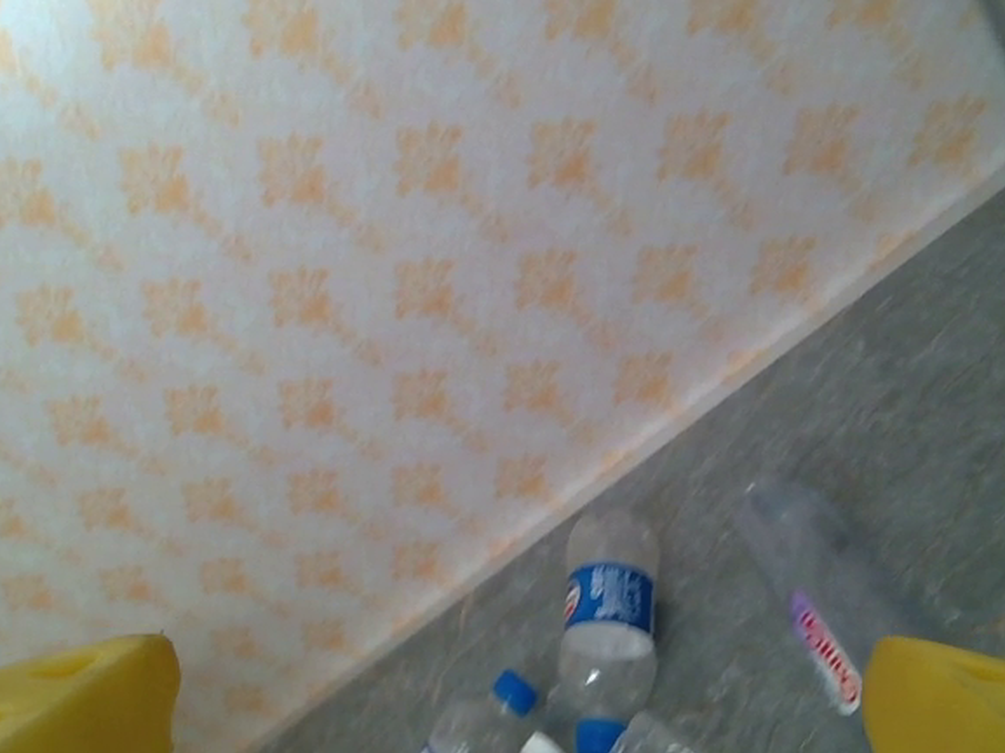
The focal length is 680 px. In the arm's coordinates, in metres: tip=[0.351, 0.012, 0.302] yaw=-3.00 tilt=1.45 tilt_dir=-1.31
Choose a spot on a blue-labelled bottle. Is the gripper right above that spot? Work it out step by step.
Blue-labelled bottle: pixel (610, 602)
Where the gripper would land: below the picture
Error right in the picture ≈ -0.141 m
Error up in the picture ≈ 0.222 m
Picture right, in the arm's axes = (cos(yaw), sin(yaw)) = (cos(-3.00), sin(-3.00)) = (-0.990, -0.141)
Picture up, in the arm's axes = (-sin(yaw), cos(yaw)) = (0.141, -0.990)
Move = error right · picture right + error up · picture up = -0.141 · (-0.990, -0.141) + 0.222 · (0.141, -0.990) = (0.171, -0.200) m
New position = tip + move = (0.351, 0.012) + (0.171, -0.200) = (0.522, -0.188) m
Length of the move = √(0.171² + (-0.200)²) = 0.263 m
Lined up (within 0.02 m)? 0.263 ≥ 0.02, so no
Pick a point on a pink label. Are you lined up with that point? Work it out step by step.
Pink label: pixel (805, 602)
Where the gripper would land: below the picture
Error right in the picture ≈ -0.028 m
Error up in the picture ≈ 0.160 m
Picture right, in the arm's axes = (cos(yaw), sin(yaw)) = (cos(-3.00), sin(-3.00)) = (-0.990, -0.141)
Picture up, in the arm's axes = (-sin(yaw), cos(yaw)) = (0.141, -0.990)
Move = error right · picture right + error up · picture up = -0.028 · (-0.990, -0.141) + 0.160 · (0.141, -0.990) = (0.050, -0.154) m
New position = tip + move = (0.351, 0.012) + (0.050, -0.154) = (0.401, -0.142) m
Length of the move = √(0.050² + (-0.154)²) = 0.162 m
Lined up (within 0.02 m)? 0.162 ≥ 0.02, so no
